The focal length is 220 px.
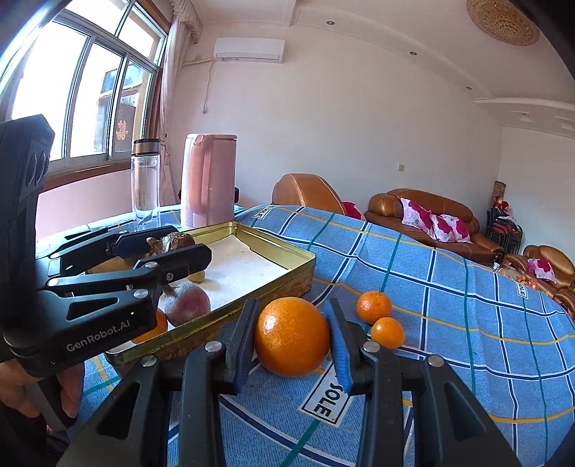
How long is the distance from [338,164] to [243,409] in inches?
104.68

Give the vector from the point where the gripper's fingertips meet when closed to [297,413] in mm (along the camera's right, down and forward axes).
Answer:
(5, 97, 11)

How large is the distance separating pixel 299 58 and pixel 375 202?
78.86 inches

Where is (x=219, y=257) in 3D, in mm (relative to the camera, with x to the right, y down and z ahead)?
(-120, 17, 363)

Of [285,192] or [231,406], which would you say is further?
[285,192]

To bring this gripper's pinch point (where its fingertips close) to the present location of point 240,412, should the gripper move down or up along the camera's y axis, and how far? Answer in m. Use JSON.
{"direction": "down", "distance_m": 0.093}

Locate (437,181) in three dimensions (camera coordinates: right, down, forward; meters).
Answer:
(2.176, -0.962, 2.617)

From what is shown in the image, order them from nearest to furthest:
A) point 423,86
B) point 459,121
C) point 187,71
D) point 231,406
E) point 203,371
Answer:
point 203,371 → point 231,406 → point 187,71 → point 423,86 → point 459,121

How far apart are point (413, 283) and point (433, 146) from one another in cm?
317.4

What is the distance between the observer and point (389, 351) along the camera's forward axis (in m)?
0.071

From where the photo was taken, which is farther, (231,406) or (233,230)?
(233,230)

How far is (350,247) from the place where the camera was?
0.412 m

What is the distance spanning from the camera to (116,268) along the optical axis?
0.637 ft

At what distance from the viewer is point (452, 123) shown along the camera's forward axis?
2284 millimetres

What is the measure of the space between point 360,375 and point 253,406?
0.126 m

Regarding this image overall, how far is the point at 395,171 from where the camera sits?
8.349 ft

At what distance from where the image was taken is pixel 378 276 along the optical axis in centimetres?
34.9

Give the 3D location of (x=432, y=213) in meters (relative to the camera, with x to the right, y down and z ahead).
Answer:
(1.825, -0.432, 2.384)

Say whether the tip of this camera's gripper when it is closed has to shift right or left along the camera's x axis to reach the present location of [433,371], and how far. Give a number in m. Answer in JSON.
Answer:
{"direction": "right", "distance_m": 0.050}

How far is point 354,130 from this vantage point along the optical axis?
231.4cm

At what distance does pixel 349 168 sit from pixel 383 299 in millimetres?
2540

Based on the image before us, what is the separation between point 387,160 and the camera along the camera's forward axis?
2.483 m

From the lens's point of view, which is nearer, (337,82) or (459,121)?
(337,82)

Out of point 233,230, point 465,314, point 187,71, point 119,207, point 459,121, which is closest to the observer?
point 465,314

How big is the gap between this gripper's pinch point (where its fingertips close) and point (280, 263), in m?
0.232

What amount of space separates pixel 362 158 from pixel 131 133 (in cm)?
261.9

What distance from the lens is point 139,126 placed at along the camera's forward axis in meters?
1.572
